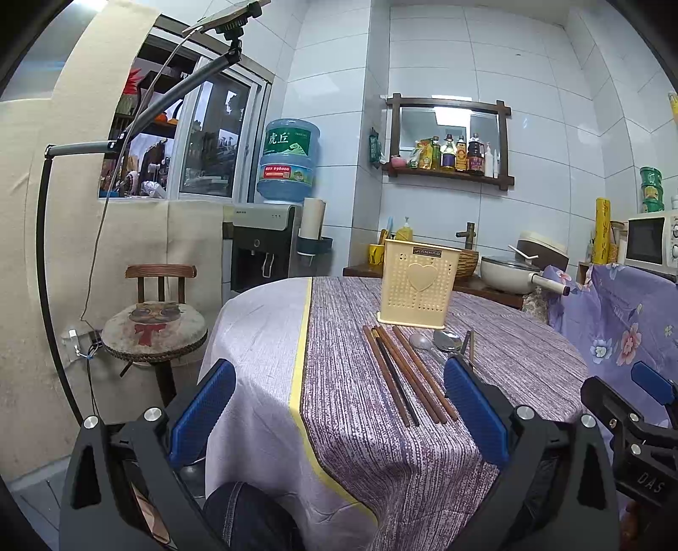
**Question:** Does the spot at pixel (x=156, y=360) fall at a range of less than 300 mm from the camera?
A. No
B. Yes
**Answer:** A

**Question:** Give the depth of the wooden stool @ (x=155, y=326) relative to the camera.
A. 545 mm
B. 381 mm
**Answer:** A

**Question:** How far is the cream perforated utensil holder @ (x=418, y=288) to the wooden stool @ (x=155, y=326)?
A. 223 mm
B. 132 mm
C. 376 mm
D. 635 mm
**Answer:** D

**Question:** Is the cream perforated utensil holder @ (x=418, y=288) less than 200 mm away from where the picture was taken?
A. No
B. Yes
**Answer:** A

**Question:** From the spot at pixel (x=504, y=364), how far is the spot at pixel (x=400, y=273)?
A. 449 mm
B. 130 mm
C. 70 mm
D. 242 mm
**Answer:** D

